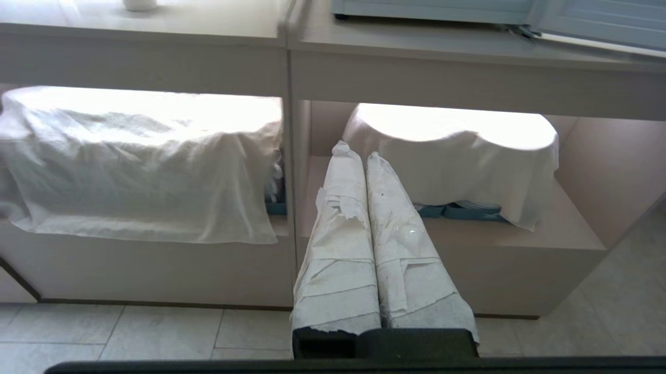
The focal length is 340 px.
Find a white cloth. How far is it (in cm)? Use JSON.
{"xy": [475, 156], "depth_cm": 82.4}
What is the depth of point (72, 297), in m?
1.10
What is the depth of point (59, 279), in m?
1.03
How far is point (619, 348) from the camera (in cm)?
113.5
